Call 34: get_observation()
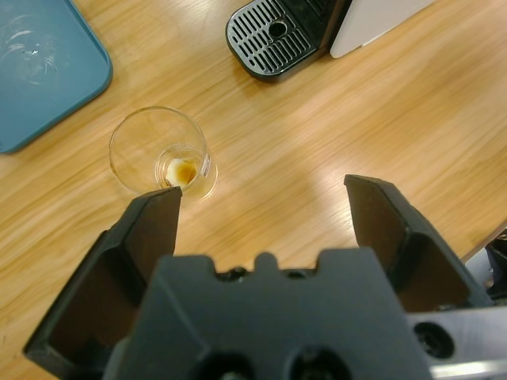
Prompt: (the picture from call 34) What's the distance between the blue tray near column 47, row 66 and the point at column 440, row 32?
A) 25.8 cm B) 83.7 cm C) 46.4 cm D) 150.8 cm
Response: C) 46.4 cm

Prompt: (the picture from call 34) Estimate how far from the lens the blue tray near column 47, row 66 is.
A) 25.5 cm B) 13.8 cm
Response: A) 25.5 cm

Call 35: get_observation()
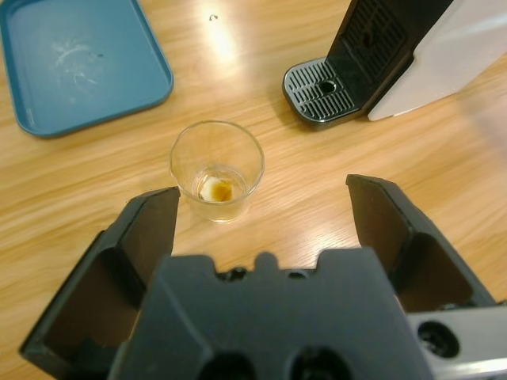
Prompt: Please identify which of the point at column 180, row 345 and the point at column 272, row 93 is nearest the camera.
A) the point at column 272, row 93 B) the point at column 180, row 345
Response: B) the point at column 180, row 345

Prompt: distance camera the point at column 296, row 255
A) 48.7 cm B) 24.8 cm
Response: B) 24.8 cm

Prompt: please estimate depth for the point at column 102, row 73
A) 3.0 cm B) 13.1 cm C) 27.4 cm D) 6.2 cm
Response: C) 27.4 cm

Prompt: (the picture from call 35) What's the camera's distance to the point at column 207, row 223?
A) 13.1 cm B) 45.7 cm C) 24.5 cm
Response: C) 24.5 cm

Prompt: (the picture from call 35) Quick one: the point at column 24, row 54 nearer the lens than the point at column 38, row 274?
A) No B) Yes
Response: A) No

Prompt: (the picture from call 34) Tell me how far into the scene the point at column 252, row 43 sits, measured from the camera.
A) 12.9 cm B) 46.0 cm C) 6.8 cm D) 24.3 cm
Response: D) 24.3 cm

